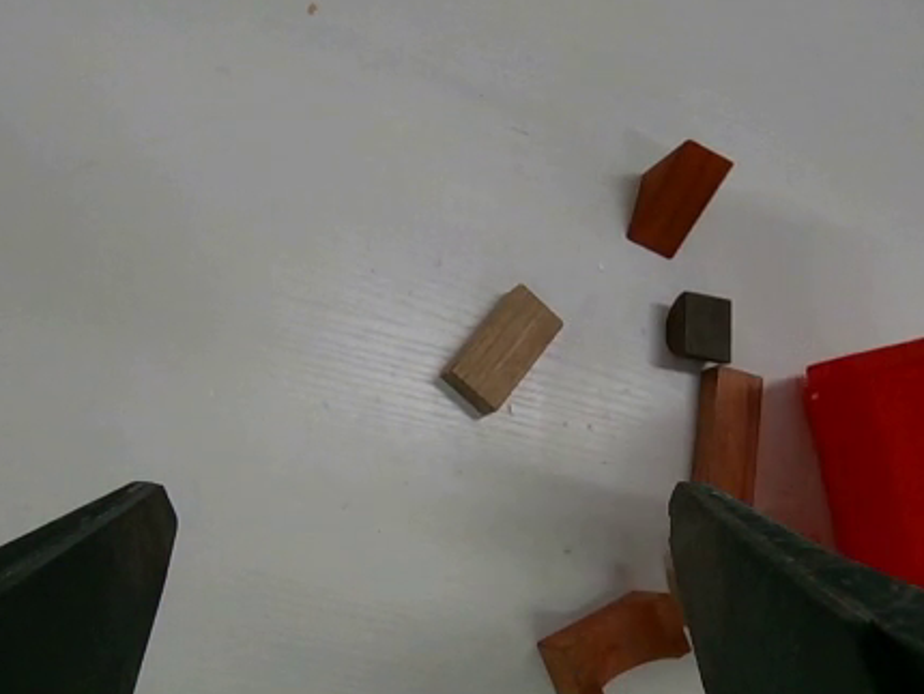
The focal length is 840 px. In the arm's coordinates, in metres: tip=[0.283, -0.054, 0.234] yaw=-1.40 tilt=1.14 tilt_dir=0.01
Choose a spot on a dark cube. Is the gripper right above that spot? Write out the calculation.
Dark cube: at (697, 319)
Going straight down, the gripper lands at: (262, 555)
Gap right in the image ≈ 0.214 m
Gap up in the image ≈ 0.121 m
Image right, in the arm's axes = (cos(yaw), sin(yaw)) = (cos(-1.40), sin(-1.40)) = (0.170, -0.985)
Image up, in the arm's axes = (-sin(yaw), cos(yaw)) = (0.985, 0.170)
Move = gap right × image right + gap up × image up = 0.214 × (0.170, -0.985) + 0.121 × (0.985, 0.170) = (0.156, -0.190) m
Target = tip + move = (0.283, -0.054) + (0.156, -0.190) = (0.439, -0.244) m
Distance to move = √(0.156² + (-0.190)²) = 0.246 m
Lined up (within 0.02 m)? 0.246 ≥ 0.02, so no
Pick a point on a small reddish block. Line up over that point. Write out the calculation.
Small reddish block: at (684, 181)
Going straight down, the gripper lands at: (262, 555)
Gap right in the image ≈ 0.201 m
Gap up in the image ≈ 0.190 m
Image right, in the arm's axes = (cos(yaw), sin(yaw)) = (cos(-1.40), sin(-1.40)) = (0.170, -0.985)
Image up, in the arm's axes = (-sin(yaw), cos(yaw)) = (0.985, 0.170)
Move = gap right × image right + gap up × image up = 0.201 × (0.170, -0.985) + 0.190 × (0.985, 0.170) = (0.221, -0.166) m
Target = tip + move = (0.283, -0.054) + (0.221, -0.166) = (0.504, -0.220) m
Distance to move = √(0.221² + (-0.166)²) = 0.276 m
Lined up already (within 0.02 m)? 0.276 ≥ 0.02, so no
